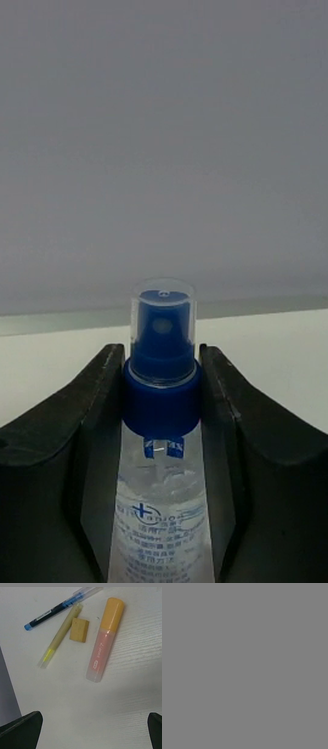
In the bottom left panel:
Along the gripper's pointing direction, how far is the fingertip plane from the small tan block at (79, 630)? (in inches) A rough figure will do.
6 in

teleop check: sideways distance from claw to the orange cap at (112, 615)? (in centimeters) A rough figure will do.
2 cm right

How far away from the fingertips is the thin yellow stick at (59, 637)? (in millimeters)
178 mm

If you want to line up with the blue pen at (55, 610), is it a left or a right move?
left

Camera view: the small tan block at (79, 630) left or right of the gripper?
left

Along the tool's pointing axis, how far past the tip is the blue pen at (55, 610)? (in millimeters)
191 mm

